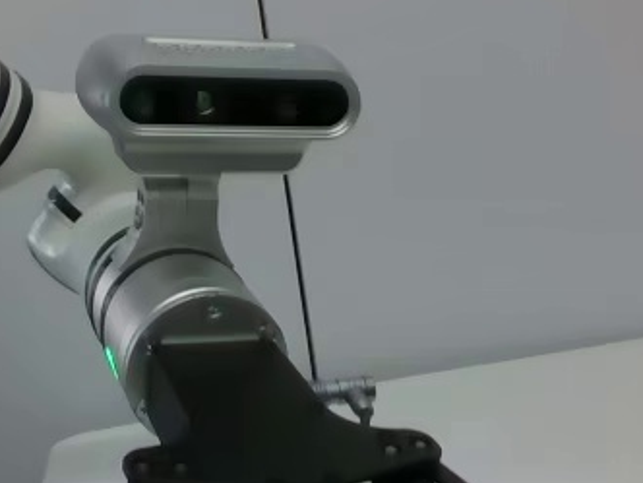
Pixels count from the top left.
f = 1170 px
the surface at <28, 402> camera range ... 32.7 in.
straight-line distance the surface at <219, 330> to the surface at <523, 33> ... 17.8 in.
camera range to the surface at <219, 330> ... 17.8 in.
